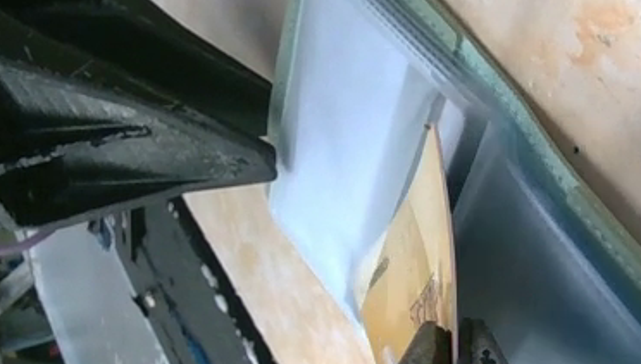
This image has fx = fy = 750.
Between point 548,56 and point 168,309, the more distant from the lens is point 168,309.
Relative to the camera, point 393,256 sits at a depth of 17.6 cm.
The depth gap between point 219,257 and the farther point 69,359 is 54.3 cm.
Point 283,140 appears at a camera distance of 22.4 cm.
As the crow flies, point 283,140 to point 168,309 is 22.9 cm.
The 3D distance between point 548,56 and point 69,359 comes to 84.7 cm.
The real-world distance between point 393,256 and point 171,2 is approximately 18.8 cm.
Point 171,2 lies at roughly 32.4 cm from the camera.
